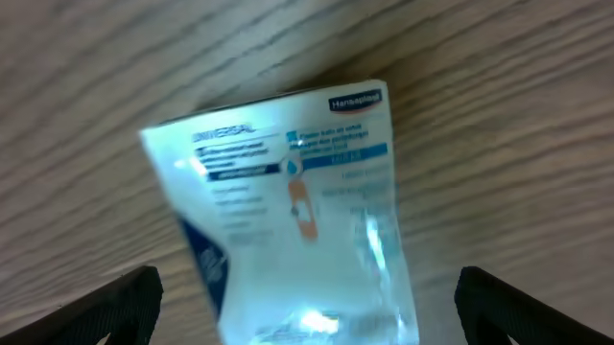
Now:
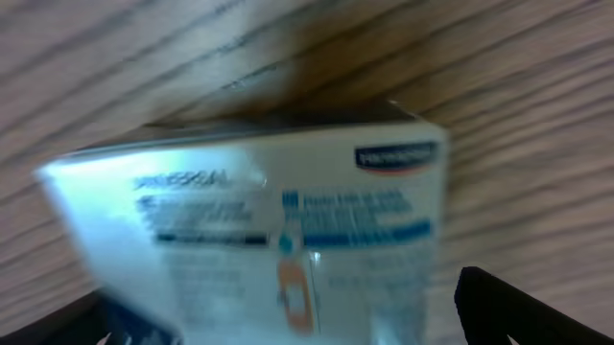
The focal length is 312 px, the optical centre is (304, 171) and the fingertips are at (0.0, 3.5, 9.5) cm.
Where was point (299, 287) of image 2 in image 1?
[303, 198]
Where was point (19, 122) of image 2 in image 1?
[118, 104]
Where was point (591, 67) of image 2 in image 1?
[526, 50]
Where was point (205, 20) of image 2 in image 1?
[246, 27]
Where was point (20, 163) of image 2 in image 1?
[117, 135]
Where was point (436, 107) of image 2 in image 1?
[414, 84]
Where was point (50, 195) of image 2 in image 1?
[144, 150]
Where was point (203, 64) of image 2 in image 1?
[245, 58]
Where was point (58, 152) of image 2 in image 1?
[142, 126]
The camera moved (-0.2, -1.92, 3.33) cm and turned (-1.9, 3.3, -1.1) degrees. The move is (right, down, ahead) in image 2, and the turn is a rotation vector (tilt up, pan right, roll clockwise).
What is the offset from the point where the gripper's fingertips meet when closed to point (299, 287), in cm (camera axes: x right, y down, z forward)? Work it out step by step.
Same point in image 1: (303, 198)
Lens distortion: small
Corrected for the turn = (303, 198) rotated by (1.9, -3.3, 1.1) degrees = (285, 187)
Shift in y = 187 - 287 = -100 px
Pixels from centre = 187 - 171 = 16 px
Depth = (focal length · move down - pixels from centre · move ahead) / shift = (312 · (-1.92) - 16 · 3.33) / (-100) = (-599.04 - 53.28) / (-100) = -652.32 / (-100) = 6.5 cm
Right of the camera = (x - centre x) · depth / focal length = (299 - 304) · 6.5 / 312 = -0.1 cm
Down from the camera = (y - centre y) · depth / focal length = (287 - 171) · 6.5 / 312 = 2.4 cm
From the fingertips = (right, down, depth) - fingertips = (-0.1, 2.4, 6.5) - (0.0, 3.5, 9.5) = (-0.1, -1.1, -3.0) cm
Between the fingers? no
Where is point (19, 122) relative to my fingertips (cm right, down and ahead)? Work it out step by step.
Same point in image 1: (118, 104)
Lens distortion: small
Corrected for the turn = (118, 104) rotated by (1.9, -3.3, 1.1) degrees = (93, 86)
Shift in x = 93 - 19 = 74 px
Pixels from centre = 93 - 304 = -211 px
Depth = (focal length · move right - pixels from centre · move ahead) / shift = (312 · (-0.2) - (-211) · 3.33) / 74 = (-62.4 - (-702.63)) / 74 = 640.23 / 74 = 8.7 cm
Right of the camera = (x - centre x) · depth / focal length = (19 - 304) · 8.7 / 312 = -7.9 cm
Down from the camera = (y - centre y) · depth / focal length = (122 - 171) · 8.7 / 312 = -1.4 cm
From the fingertips = (right, down, depth) - fingertips = (-7.9, -1.4, 8.7) - (0.0, 3.5, 9.5) = (-7.9, -4.9, -0.8) cm
Between the fingers? no
